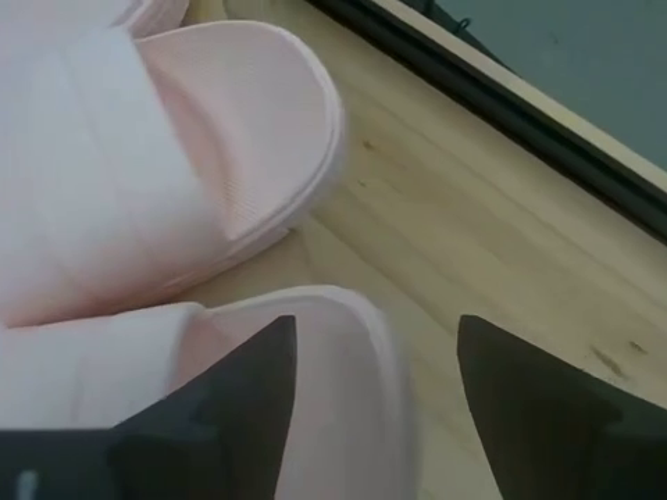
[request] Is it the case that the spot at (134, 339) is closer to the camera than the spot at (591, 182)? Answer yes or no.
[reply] Yes
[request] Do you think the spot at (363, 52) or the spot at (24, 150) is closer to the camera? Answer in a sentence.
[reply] Checking the spot at (363, 52) against the spot at (24, 150), the one with less depth is the spot at (24, 150).
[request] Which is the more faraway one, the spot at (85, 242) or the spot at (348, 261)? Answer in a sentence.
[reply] Given the spot at (85, 242) and the spot at (348, 261), the farther one from the lens is the spot at (348, 261).
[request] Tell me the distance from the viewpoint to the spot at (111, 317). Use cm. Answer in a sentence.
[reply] The range from the camera to the spot at (111, 317) is 13.3 cm.
